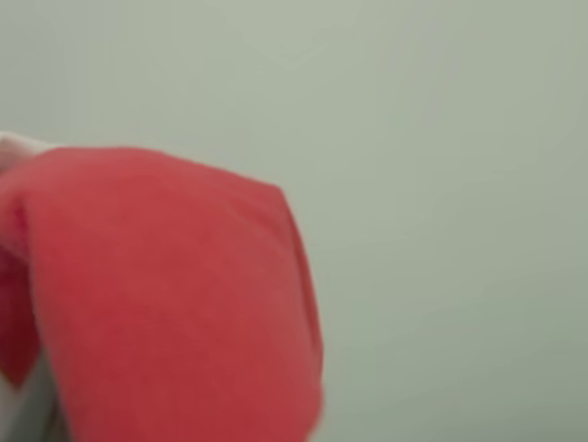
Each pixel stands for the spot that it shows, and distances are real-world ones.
The distance separating point (562, 0) and point (283, 38) is roughly 23 centimetres.
In camera coordinates, point (283, 38) has a depth of 66 centimetres.
In camera coordinates, point (438, 2) has a depth of 63 centimetres.
Seen from the camera, point (155, 12) lies at a depth of 68 centimetres.
In camera coordinates, point (522, 144) has a depth of 66 centimetres.
Looking through the camera, point (448, 80) is about 65 centimetres away.
The distance between the lens and point (562, 0) is 62 centimetres.
